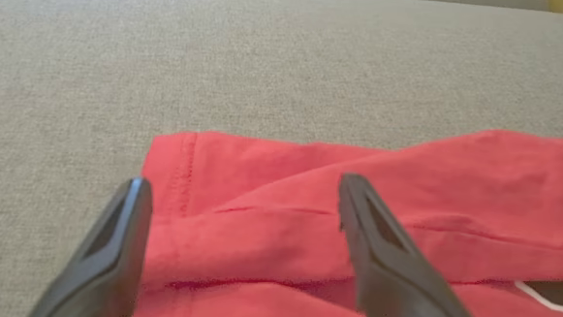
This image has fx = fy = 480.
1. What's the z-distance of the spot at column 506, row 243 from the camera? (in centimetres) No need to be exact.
Its depth is about 19 centimetres.
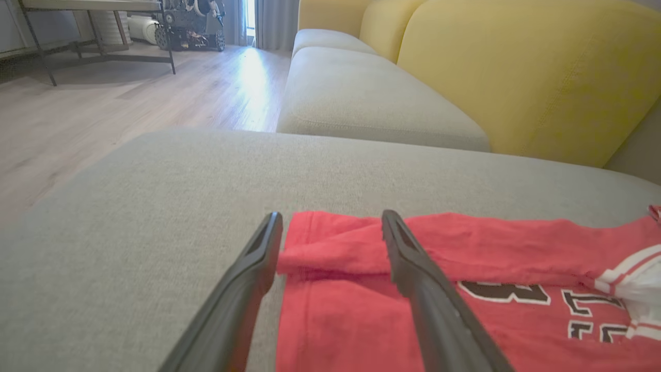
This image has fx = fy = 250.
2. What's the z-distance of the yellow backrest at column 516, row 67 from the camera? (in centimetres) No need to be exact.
Its depth is about 64 centimetres.
